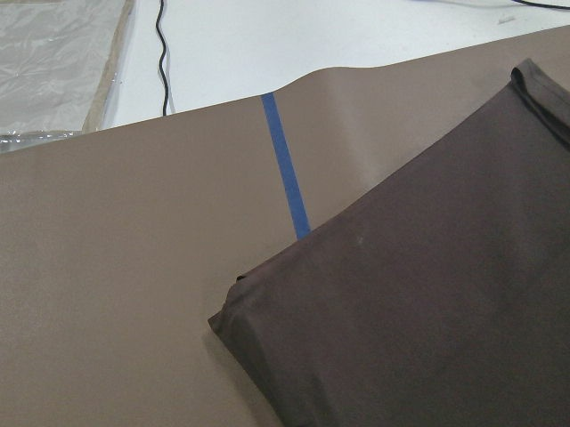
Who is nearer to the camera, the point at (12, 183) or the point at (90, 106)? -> I'd say the point at (12, 183).
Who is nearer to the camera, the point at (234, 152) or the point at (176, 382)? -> I'd say the point at (176, 382).
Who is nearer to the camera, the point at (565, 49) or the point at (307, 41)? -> I'd say the point at (565, 49).
